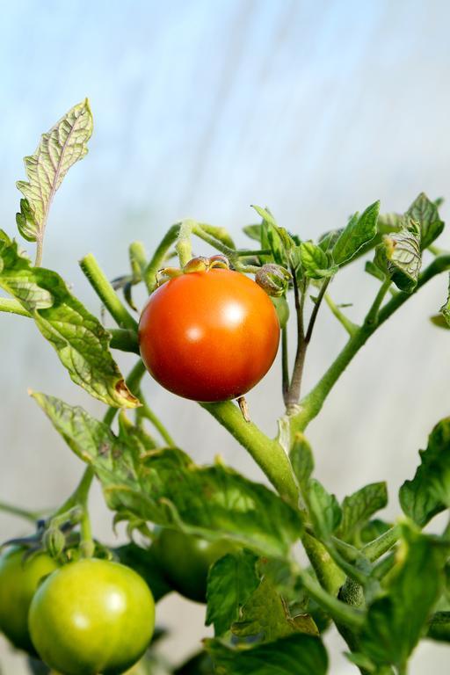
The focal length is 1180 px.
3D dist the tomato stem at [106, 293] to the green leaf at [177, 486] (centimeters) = 12.0
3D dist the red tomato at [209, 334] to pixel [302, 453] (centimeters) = 7.7
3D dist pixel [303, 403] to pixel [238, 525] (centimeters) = 11.7
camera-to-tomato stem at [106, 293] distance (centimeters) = 46.7
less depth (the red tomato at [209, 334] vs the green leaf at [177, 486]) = green leaf
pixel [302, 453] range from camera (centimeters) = 37.3
